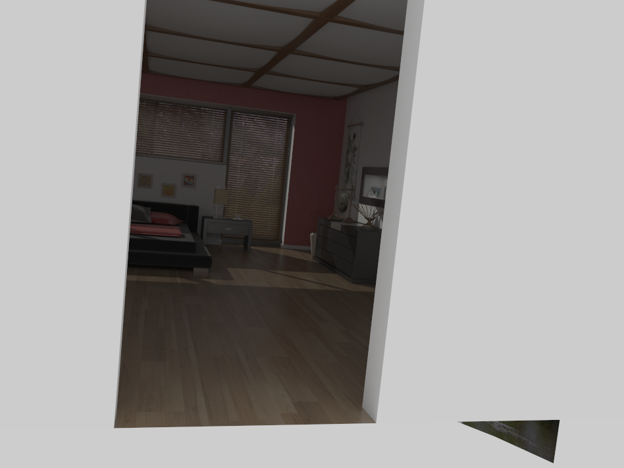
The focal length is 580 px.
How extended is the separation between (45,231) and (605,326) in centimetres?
279

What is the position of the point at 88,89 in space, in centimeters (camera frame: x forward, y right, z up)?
(232, -88, 57)

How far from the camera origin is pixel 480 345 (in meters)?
2.92

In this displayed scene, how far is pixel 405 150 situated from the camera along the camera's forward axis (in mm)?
2711

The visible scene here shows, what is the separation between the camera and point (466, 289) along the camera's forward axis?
2.86 m

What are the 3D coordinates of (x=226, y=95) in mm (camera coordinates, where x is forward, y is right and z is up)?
(8700, -1278, 2058)

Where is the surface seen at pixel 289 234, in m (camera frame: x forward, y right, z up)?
(9.20, -0.36, -0.01)

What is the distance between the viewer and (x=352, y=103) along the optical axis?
351 inches

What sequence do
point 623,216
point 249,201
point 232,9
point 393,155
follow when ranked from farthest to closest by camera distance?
point 249,201 > point 232,9 > point 623,216 > point 393,155

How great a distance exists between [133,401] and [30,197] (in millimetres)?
1093

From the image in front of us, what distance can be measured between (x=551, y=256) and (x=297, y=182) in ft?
21.0

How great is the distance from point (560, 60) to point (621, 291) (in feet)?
4.14

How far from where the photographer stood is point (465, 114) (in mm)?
2748

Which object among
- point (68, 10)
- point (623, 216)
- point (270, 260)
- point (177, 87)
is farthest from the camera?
point (177, 87)

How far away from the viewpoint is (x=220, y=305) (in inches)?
194

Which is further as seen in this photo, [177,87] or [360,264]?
[177,87]

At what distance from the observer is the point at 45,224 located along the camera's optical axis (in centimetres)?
234

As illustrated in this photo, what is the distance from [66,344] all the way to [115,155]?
804 mm

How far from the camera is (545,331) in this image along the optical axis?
9.86 ft

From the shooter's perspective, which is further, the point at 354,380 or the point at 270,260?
the point at 270,260

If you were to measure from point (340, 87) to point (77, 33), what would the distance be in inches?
224

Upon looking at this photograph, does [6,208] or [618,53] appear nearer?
[6,208]

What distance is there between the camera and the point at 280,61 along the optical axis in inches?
249
